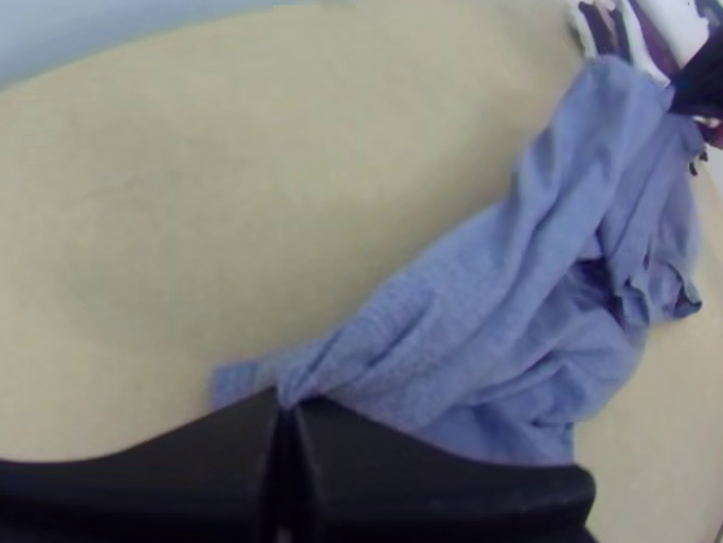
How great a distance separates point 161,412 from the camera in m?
0.21

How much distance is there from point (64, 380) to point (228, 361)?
0.10 meters

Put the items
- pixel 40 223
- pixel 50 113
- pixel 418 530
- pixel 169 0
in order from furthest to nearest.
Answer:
pixel 169 0 → pixel 50 113 → pixel 40 223 → pixel 418 530

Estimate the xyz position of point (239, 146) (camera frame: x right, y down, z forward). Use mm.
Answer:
(-84, -89, 302)

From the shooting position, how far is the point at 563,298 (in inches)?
10.85

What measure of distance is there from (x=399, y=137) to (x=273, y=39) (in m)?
0.15

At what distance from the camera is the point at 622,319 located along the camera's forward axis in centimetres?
30.1

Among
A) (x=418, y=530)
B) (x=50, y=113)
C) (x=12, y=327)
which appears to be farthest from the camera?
(x=50, y=113)

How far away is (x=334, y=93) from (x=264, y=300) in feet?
0.64

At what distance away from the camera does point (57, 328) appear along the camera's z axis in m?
0.21

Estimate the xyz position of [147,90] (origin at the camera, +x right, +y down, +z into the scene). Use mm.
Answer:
(-158, -141, 296)

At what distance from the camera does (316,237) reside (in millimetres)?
293

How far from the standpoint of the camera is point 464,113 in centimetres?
40.6

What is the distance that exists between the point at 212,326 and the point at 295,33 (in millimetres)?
290

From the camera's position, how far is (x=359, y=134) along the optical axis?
345 mm

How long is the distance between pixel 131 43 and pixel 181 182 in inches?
6.35

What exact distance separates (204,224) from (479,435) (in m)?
0.21

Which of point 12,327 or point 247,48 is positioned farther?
point 247,48

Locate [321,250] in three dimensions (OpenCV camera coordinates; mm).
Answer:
(-26, -13, 290)

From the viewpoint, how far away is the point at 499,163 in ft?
1.29

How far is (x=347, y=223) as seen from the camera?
306mm

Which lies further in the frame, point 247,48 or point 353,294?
point 247,48
